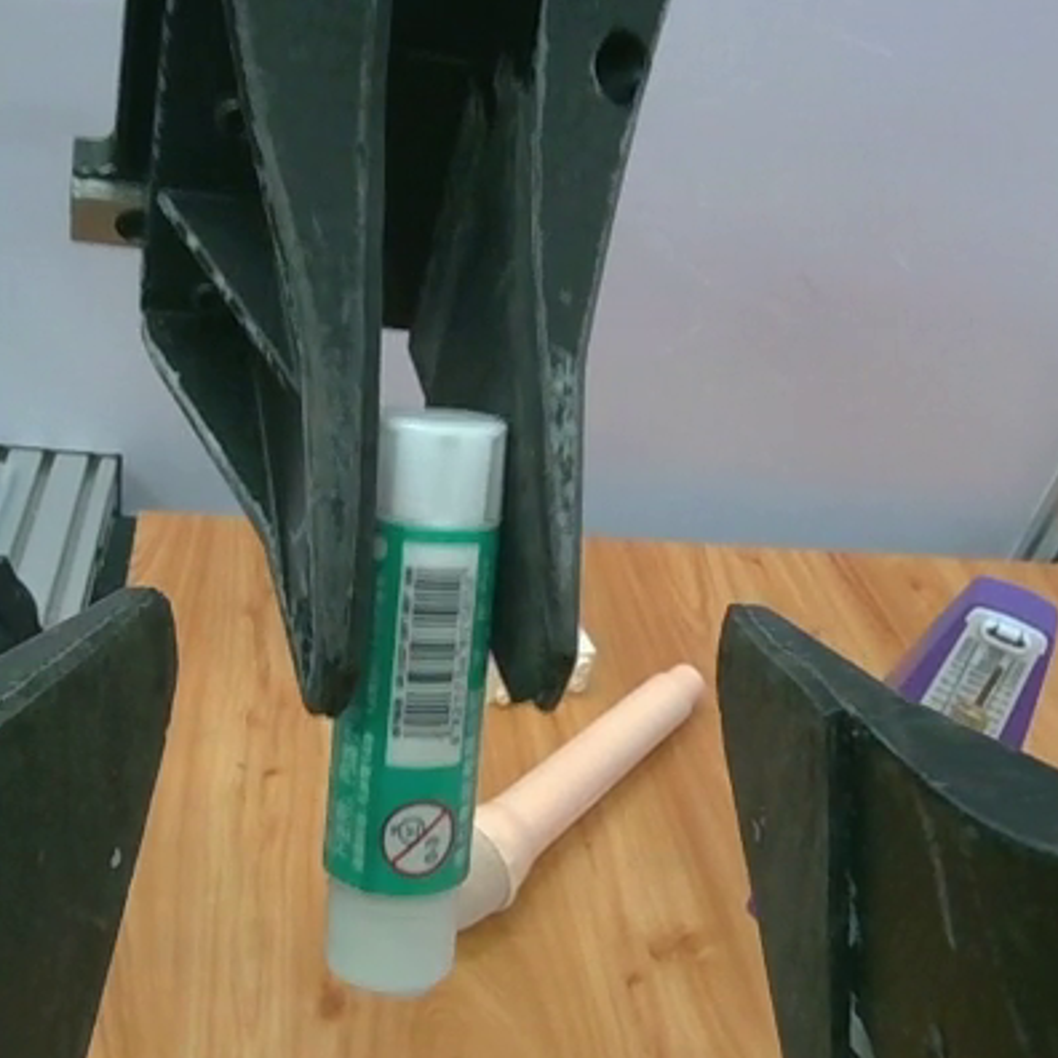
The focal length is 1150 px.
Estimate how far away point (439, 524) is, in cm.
13.6
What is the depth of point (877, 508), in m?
0.893
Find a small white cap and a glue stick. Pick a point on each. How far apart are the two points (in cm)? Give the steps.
Small white cap: at (386, 931), depth ~ 14.4 cm
Glue stick: at (410, 728), depth ~ 14.0 cm
Difference in the image plane ~ 2.7 cm
Depth difference = 14.4 - 14.0 = 0.4 cm
Total distance = sqrt(difference in the image plane**2 + depth difference**2) = sqrt(2.7**2 + 0.4**2) = 2.7 cm
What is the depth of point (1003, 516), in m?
0.915
